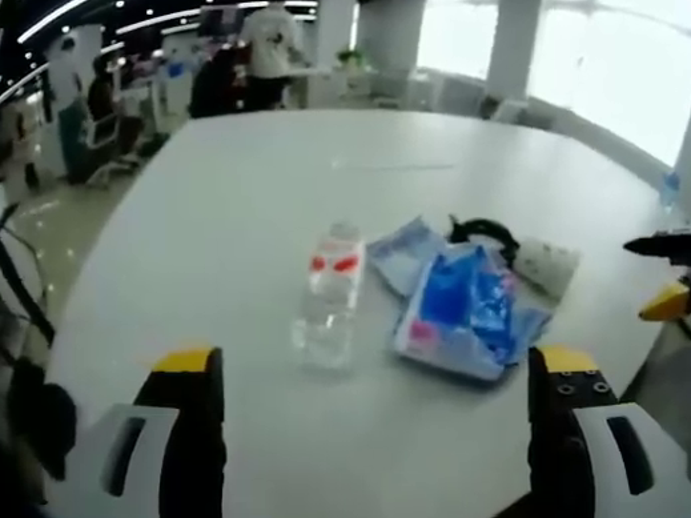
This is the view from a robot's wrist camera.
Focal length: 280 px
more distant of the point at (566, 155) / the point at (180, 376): the point at (566, 155)
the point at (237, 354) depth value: 9.1 inches
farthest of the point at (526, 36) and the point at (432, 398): the point at (526, 36)
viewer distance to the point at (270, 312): 10.7 inches
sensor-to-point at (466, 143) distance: 31.2 inches
